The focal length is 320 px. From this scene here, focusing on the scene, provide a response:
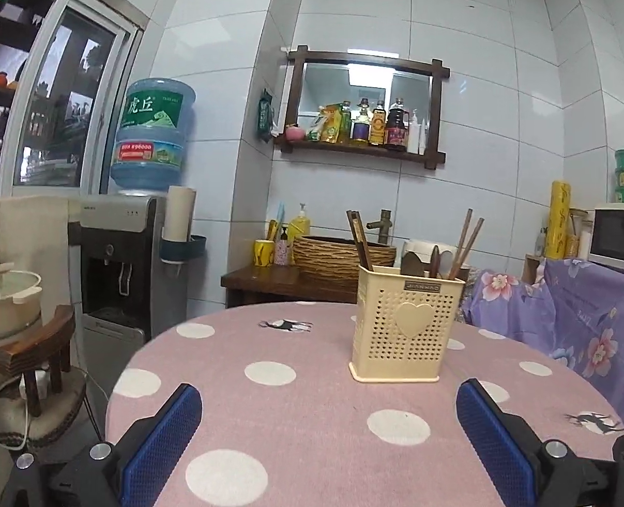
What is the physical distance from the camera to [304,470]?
0.761 feet

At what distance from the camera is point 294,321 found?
649mm

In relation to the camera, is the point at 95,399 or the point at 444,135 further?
the point at 444,135

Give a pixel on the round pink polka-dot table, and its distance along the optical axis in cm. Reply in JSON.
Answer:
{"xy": [307, 463], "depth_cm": 24.1}

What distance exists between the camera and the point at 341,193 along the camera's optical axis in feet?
4.721

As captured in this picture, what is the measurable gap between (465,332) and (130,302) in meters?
0.980

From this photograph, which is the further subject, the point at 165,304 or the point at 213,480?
the point at 165,304

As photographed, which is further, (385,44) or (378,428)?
(385,44)

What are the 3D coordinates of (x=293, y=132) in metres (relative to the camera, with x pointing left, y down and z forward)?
(0.087, -0.545, 1.355)

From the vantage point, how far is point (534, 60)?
1198 mm

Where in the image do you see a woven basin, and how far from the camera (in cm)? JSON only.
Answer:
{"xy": [343, 253], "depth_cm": 102.2}

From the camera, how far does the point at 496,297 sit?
35.53 inches

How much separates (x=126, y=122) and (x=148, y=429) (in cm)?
110.0

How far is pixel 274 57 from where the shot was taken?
122.4 centimetres

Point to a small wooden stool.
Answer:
(35, 354)

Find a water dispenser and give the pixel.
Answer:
(132, 267)

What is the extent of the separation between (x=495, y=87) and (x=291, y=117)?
1049 mm

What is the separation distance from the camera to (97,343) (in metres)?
0.906

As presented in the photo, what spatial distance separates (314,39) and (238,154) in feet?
2.838

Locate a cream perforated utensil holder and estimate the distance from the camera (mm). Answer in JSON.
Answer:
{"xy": [404, 323], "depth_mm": 401}

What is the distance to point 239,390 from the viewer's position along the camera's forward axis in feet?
1.171

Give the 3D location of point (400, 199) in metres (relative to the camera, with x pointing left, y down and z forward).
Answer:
(-0.402, -0.252, 1.403)
